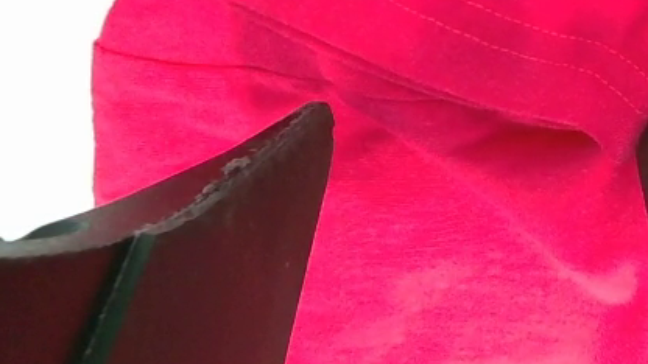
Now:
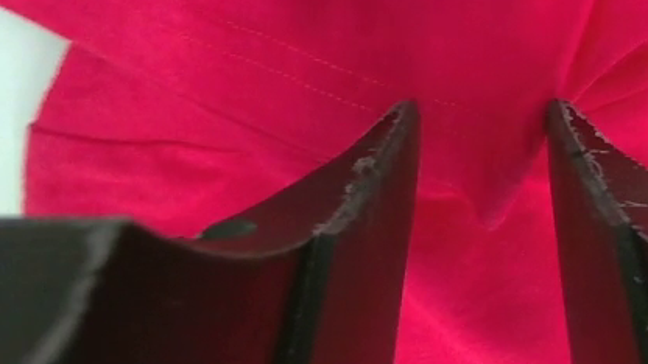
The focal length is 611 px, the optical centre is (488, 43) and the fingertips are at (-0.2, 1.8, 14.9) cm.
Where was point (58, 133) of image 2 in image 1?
[124, 53]
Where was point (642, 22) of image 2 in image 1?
out of view
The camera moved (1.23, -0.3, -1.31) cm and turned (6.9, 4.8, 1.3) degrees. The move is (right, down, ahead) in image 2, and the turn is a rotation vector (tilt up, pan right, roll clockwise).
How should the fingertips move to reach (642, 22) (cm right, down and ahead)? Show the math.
Match in image 1: out of view, so can't triangulate
Depth ≈ 15.3 cm
Right of the camera = (x − centre x) × depth ÷ focal length = (642 − 488) × 15.3 ÷ 611 = 3.9 cm
Down from the camera = (y − centre y) × depth ÷ focal length = (22 − 43) × 15.3 ÷ 611 = -0.5 cm
From the fingertips = (right, down, depth) − fingertips = (3.9, -0.5, 15.3) − (-0.2, 1.8, 14.9) = (4.1, -2.3, 0.4) cm
Between the fingers? no
